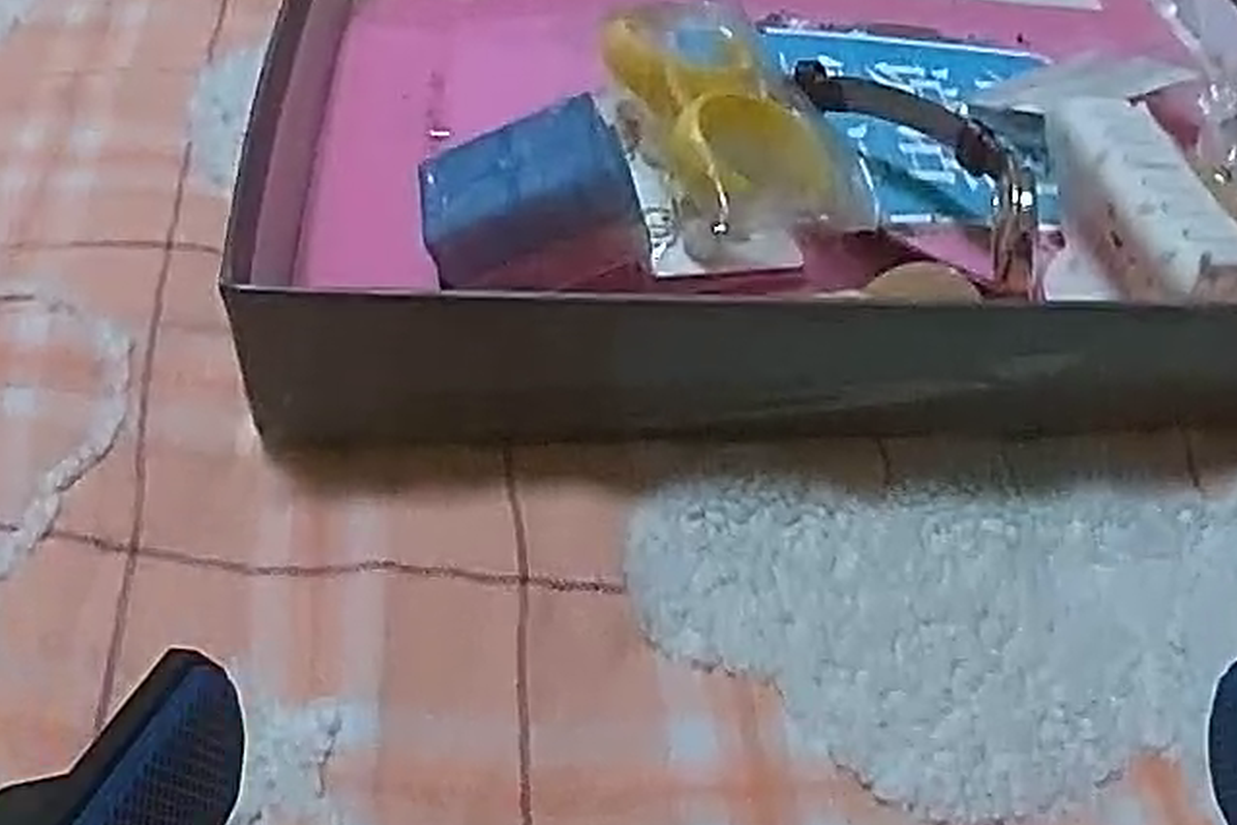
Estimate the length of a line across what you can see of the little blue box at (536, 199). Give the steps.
Real size ≈ 4.4 cm
Edge pixels: (421, 227), (632, 176)
Apparent size = sqrt((632 - 421)^2 + (227 - 176)^2) = 217 px
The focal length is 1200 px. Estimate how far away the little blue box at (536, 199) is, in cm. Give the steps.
Depth = focal length * real size / apparent size = 1200 * 4.4 / 217 = 24.3 cm
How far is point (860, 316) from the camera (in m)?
0.216
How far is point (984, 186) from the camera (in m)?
0.306
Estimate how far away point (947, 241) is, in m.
0.287
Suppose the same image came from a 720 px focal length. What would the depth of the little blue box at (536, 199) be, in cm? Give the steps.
Depth = focal length * real size / apparent size = 720 * 4.4 / 217 = 14.6 cm
